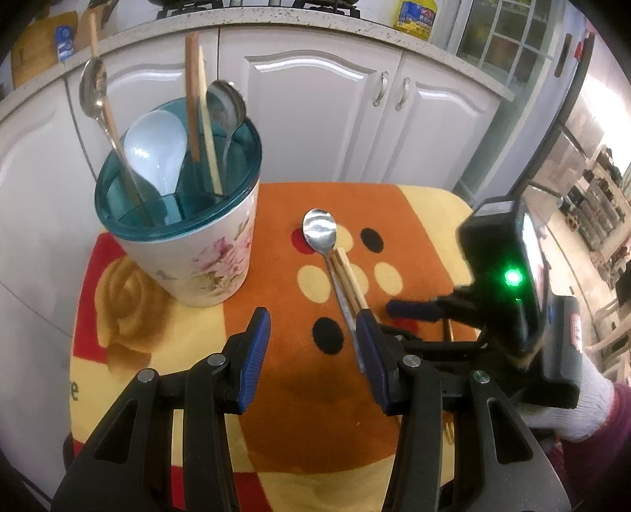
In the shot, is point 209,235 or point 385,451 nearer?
point 209,235

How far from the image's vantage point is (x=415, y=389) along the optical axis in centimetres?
6.3

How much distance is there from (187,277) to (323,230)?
0.509 ft

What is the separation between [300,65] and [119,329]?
23.78 inches

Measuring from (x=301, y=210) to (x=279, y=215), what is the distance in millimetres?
28

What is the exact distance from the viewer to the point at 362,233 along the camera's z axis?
28.4 cm

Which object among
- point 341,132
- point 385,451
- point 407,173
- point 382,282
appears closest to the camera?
point 385,451

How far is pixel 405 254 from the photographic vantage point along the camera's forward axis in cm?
27.6

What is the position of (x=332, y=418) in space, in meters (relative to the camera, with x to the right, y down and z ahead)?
(0.016, 0.128, 0.164)

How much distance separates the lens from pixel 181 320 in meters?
0.191

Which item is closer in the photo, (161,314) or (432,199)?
(161,314)

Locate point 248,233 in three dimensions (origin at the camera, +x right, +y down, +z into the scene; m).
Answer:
(-0.045, -0.017, 0.167)

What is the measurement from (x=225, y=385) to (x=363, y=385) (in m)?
0.150

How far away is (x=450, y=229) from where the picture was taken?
0.321 metres

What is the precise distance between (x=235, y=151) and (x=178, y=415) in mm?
213

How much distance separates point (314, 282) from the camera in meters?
0.237

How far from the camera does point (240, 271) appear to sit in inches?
7.68

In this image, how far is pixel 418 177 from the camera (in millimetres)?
803

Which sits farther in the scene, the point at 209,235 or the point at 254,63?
the point at 254,63

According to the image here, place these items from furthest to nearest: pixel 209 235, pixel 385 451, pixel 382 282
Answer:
pixel 382 282, pixel 385 451, pixel 209 235

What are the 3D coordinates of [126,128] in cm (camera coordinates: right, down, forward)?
(-49.9, -34.7, 44.0)

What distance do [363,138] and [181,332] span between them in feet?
2.207

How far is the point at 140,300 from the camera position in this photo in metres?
0.192
